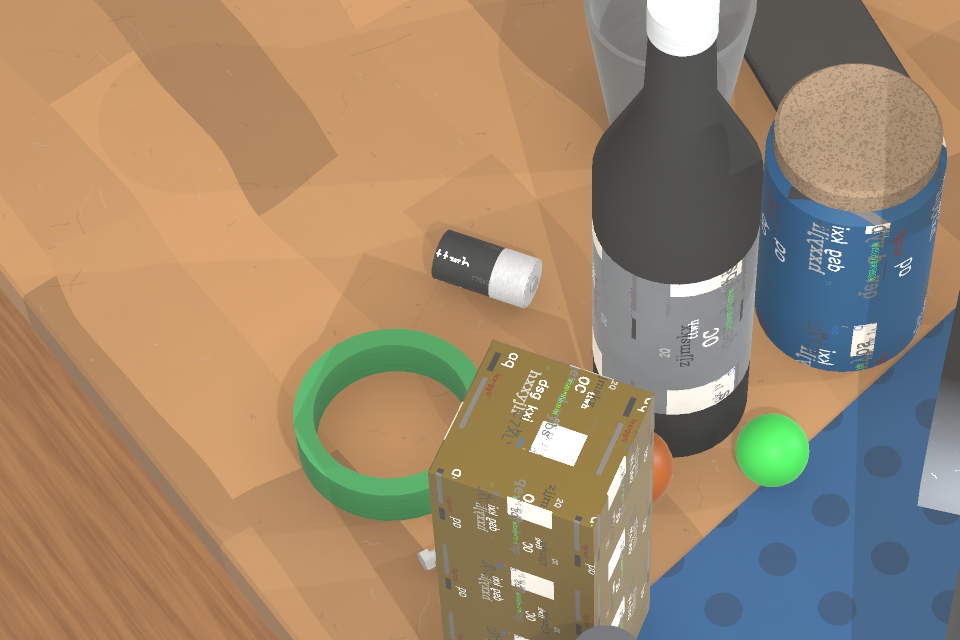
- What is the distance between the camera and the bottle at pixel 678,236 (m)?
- about 1.33 metres
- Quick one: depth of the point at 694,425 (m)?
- about 1.47 metres
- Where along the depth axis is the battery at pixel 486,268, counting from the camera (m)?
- about 1.53 metres
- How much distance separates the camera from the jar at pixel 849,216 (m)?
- about 1.40 metres
